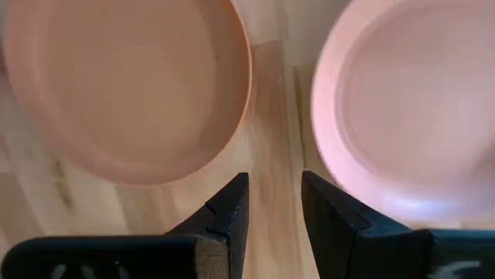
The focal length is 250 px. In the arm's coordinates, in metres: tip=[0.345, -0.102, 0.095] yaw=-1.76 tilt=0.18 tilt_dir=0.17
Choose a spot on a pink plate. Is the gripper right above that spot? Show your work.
Pink plate: at (418, 101)
Spot straight below the gripper: (273, 138)
Offset right in the picture ≈ 0.116 m
Offset up in the picture ≈ 0.031 m
Picture right, in the arm's axes = (cos(yaw), sin(yaw)) = (cos(-1.76), sin(-1.76)) = (-0.188, -0.982)
Picture up, in the arm's axes = (-sin(yaw), cos(yaw)) = (0.982, -0.188)
Move = offset right · picture right + offset up · picture up = 0.116 · (-0.188, -0.982) + 0.031 · (0.982, -0.188) = (0.009, -0.120) m
New position = tip + move = (0.345, -0.102) + (0.009, -0.120) = (0.354, -0.222) m
Distance to move = √(0.009² + (-0.120)²) = 0.120 m
Lined up (within 0.02 m)? 0.120 ≥ 0.02, so no
